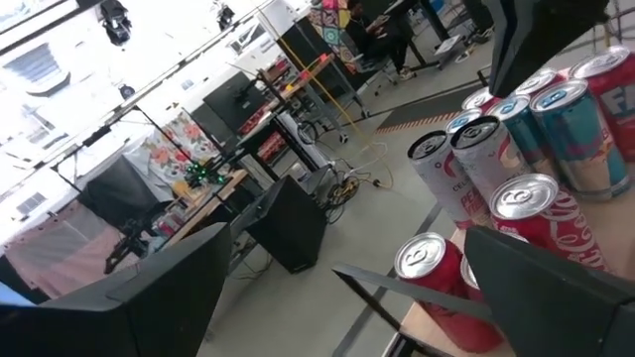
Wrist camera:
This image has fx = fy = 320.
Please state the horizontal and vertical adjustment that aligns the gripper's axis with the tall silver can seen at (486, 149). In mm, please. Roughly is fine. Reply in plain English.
The gripper should go 157 millimeters right and 24 millimeters down.

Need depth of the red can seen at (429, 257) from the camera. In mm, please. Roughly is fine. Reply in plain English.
I'd estimate 295 millimeters.

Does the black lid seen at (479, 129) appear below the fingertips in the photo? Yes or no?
No.

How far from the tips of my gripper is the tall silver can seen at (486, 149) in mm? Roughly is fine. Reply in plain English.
approx 271 millimeters

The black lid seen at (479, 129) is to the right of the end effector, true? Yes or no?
Yes

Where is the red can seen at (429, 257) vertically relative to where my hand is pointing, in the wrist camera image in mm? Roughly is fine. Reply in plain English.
It's 111 millimeters down.

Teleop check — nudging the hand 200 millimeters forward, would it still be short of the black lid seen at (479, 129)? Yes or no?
Yes

